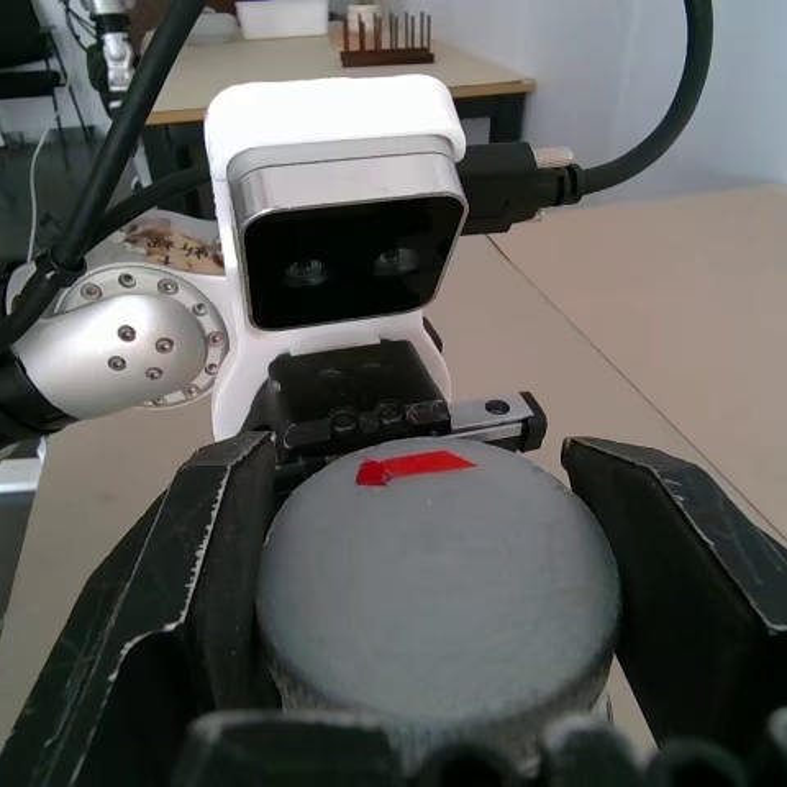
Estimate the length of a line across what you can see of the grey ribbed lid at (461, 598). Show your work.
Actual size ≈ 4.3 cm
Endpoints: (258, 608), (616, 591)
Size in the image = √((616 − 258)² + (608 − 591)²) = 358 px
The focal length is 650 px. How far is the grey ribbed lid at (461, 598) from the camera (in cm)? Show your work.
Distance from the camera = focal length × actual size ÷ size in the image = 650 × 4.3 ÷ 358 = 7.8 cm
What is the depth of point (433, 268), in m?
0.138
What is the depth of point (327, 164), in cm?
11.2
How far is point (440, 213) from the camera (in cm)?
12.1
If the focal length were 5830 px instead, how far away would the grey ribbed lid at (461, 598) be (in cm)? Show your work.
Distance from the camera = focal length × actual size ÷ size in the image = 5830 × 4.3 ÷ 358 = 70.0 cm
